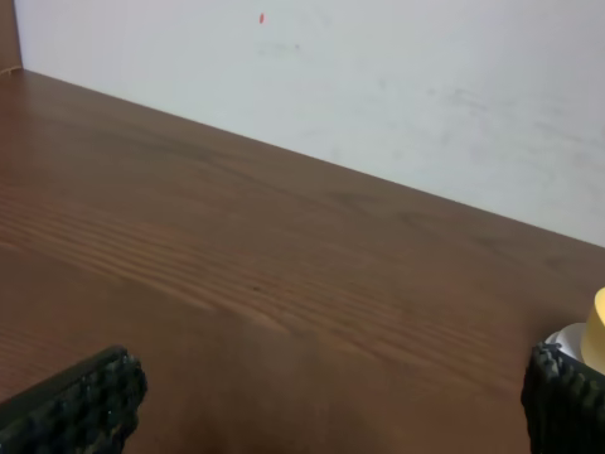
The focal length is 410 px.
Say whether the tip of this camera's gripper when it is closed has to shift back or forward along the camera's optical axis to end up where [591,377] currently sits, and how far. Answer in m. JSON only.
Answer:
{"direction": "back", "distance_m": 0.022}

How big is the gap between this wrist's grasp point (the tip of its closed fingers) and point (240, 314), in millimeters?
239

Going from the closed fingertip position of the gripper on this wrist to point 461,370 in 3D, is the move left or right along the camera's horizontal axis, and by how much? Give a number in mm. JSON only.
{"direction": "right", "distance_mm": 123}

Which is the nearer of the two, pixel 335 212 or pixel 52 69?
pixel 335 212

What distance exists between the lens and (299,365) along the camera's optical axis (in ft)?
0.97

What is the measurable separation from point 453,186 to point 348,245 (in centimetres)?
25.0

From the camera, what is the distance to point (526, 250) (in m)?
0.52

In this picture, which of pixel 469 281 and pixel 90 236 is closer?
pixel 90 236

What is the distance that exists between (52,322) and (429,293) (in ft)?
1.03

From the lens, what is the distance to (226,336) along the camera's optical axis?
0.30 metres

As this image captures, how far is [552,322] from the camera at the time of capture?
0.40m

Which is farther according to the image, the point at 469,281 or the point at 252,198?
the point at 252,198

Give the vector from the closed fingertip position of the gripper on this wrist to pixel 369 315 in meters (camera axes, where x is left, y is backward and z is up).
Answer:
(-0.052, -0.258, -0.043)

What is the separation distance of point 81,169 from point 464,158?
0.48m

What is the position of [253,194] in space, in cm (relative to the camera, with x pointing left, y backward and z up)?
(5.5, -48.5, 3.7)

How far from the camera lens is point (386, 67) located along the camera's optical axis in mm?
538

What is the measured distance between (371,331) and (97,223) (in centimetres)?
26.0

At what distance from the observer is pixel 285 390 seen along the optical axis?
27.6 cm

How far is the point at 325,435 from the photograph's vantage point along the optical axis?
0.836 feet

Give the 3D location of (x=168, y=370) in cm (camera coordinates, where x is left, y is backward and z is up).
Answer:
(8.7, -27.3, -9.3)

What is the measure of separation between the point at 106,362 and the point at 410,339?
291mm

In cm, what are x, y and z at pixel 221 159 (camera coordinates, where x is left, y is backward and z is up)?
(10.4, -54.2, 8.7)

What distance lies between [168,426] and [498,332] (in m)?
0.29

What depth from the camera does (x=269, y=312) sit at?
1.095 ft

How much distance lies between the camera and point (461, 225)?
53.7cm

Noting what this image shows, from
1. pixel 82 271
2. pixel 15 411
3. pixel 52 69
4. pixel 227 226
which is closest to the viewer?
pixel 15 411

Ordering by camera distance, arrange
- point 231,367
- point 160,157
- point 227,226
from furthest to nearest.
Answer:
point 160,157, point 227,226, point 231,367
